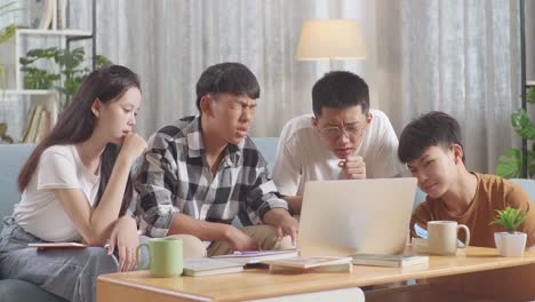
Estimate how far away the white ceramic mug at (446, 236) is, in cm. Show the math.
Opposite edges: (426, 238), (470, 238)
Physical span ≈ 11.1 cm
Apparent span = 470 − 426 = 44 px
Focal length ≈ 930 px
Distance = focal length × physical span / apparent span = 930 × 11.1 / 44 = 234.6 cm
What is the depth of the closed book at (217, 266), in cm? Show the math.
Opposite edges: (183, 268), (244, 263)
Physical span ≈ 13.8 cm
Apparent span = √((244 − 183)² + (268 − 263)²) = 61 px
Distance = focal length × physical span / apparent span = 930 × 13.8 / 61 = 210.4 cm
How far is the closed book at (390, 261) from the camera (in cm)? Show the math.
Opposite edges: (352, 260), (428, 262)
Physical span ≈ 18.1 cm
Apparent span = √((428 − 352)² + (262 − 260)²) = 76 px
Distance = focal length × physical span / apparent span = 930 × 18.1 / 76 = 221.5 cm
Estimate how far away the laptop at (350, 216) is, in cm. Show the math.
Opposite edges: (299, 219), (411, 215)
Physical span ≈ 28.0 cm
Apparent span = √((411 − 299)² + (219 − 215)²) = 112 px
Distance = focal length × physical span / apparent span = 930 × 28.0 / 112 = 232.5 cm
